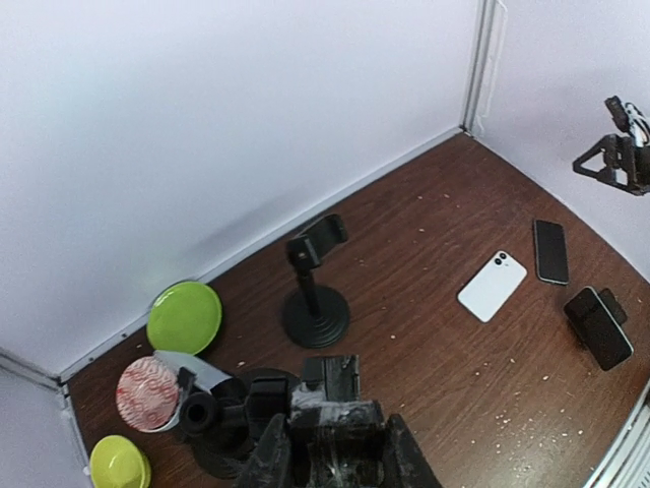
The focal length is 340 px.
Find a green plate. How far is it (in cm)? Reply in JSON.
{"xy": [186, 314], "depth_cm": 58.1}
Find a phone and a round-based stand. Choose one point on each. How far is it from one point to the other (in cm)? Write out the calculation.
Phone: at (498, 280), depth ~ 56.9 cm
Round-based stand: at (312, 332), depth ~ 53.6 cm
Offset across the image ~ 34.0 cm
Depth offset = 56.9 - 53.6 = 3.3 cm
Straight-line distance = sqrt(offset across the image**2 + depth offset**2) = sqrt(34.0**2 + 3.3**2) = 34.2 cm
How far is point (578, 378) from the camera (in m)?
0.454
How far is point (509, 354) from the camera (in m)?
0.498
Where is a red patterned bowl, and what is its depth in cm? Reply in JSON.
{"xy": [147, 388], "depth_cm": 47.7}
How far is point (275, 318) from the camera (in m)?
0.573
